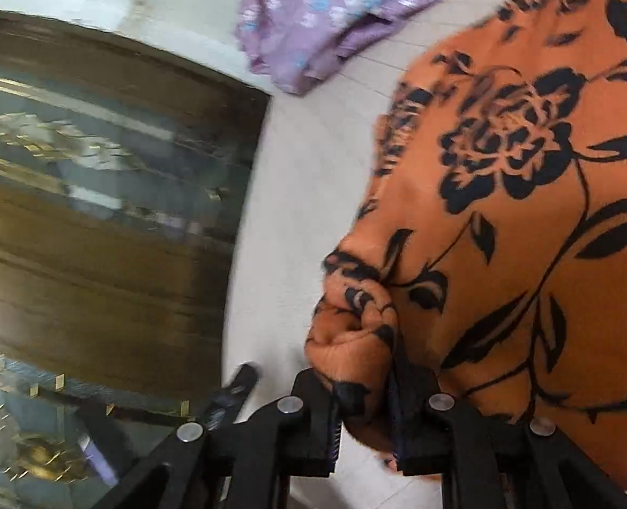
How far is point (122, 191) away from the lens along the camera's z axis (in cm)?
77.3

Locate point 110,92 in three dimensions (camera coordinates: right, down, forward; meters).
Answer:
(-0.628, -0.472, 0.761)

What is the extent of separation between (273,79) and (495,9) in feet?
1.273

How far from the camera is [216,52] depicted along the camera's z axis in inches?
35.72

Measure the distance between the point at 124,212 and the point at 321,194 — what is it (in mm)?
663

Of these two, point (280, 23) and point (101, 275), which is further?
point (101, 275)

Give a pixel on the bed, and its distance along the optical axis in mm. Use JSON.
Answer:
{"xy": [296, 176], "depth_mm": 436}

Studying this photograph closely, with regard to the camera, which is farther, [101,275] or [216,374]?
[216,374]

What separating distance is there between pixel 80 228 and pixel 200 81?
1.891ft

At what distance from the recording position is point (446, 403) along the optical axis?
2.79 inches

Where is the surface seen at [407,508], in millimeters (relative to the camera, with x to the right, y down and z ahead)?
(50, 155, 149)

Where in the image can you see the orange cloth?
[569,198]

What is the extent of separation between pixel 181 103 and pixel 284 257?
2.538 feet

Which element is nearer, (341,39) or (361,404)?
(361,404)

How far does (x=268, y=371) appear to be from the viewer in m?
0.353

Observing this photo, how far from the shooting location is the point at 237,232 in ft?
3.038

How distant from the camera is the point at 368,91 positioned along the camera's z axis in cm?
33.1

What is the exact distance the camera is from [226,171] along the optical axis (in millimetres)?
939

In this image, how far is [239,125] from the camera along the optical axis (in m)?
0.973
